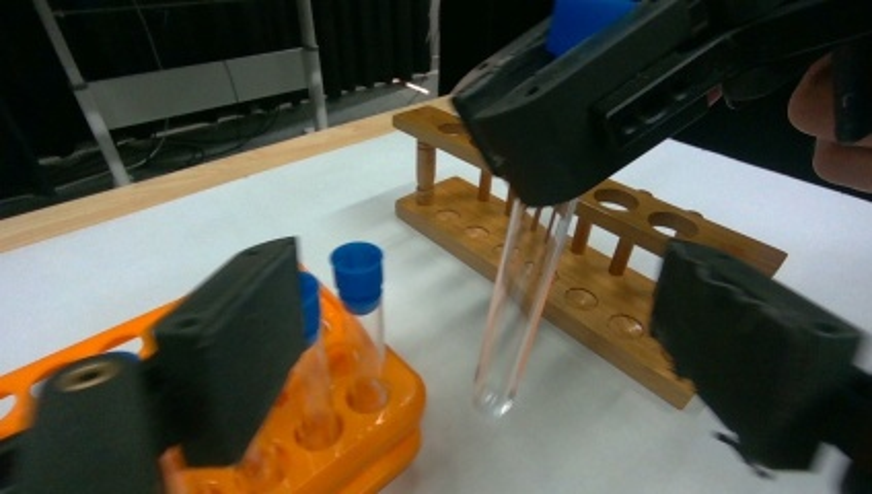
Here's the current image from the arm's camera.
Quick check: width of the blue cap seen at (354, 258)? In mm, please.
14 mm
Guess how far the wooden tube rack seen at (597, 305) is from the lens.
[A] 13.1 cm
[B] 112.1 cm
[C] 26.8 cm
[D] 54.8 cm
[C] 26.8 cm
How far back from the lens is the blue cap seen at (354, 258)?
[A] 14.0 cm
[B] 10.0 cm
[A] 14.0 cm
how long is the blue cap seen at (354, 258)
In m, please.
0.022 m
